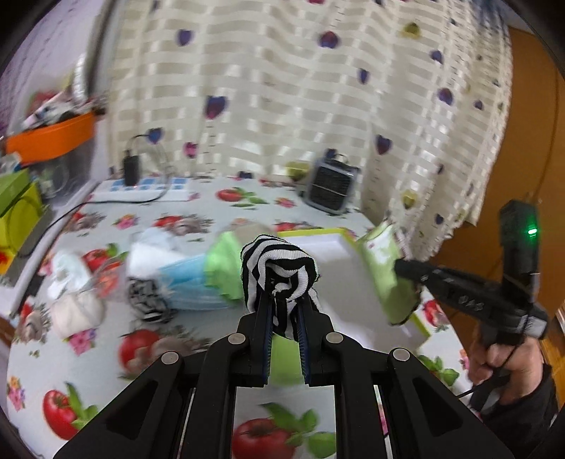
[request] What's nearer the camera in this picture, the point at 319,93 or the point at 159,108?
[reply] The point at 159,108 sits closer.
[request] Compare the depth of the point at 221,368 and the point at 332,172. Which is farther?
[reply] It's the point at 332,172.
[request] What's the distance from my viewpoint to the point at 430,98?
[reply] The camera is 416 mm from the point at 430,98.
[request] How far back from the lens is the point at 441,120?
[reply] About 507 mm from the camera.
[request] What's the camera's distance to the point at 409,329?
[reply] 296 mm.
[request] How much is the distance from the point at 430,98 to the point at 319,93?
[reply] roughly 337 mm
